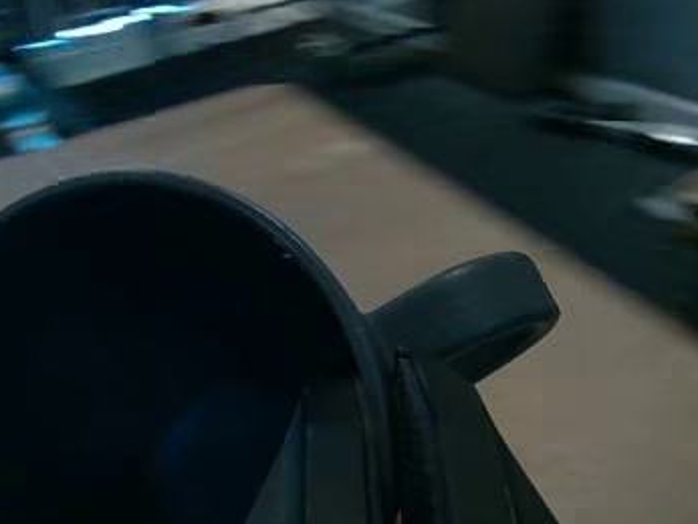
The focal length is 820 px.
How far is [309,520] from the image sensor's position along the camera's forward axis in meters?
0.071

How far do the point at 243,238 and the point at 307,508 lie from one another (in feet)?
0.177

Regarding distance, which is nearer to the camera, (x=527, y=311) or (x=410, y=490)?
(x=410, y=490)

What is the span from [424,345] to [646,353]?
27.0 cm

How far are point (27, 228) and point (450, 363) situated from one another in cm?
6.4

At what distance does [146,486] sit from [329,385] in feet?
0.254

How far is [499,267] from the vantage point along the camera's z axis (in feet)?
0.406

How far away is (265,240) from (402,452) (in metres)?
0.037

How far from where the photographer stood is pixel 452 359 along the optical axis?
0.118m

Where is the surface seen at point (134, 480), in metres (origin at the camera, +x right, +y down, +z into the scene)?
(-0.040, 0.041, 0.149)

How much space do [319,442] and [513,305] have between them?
0.050 meters

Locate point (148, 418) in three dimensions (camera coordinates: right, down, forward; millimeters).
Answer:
(-37, 29, 150)

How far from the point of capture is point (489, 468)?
7.9cm

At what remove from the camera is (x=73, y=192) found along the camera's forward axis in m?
0.111

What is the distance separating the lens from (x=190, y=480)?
15.2 cm

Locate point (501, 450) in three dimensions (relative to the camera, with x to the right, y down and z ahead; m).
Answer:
(0.015, 0.019, 0.082)

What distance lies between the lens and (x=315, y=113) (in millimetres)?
666

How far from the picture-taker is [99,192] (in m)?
0.110

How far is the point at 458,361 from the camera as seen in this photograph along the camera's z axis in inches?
4.69
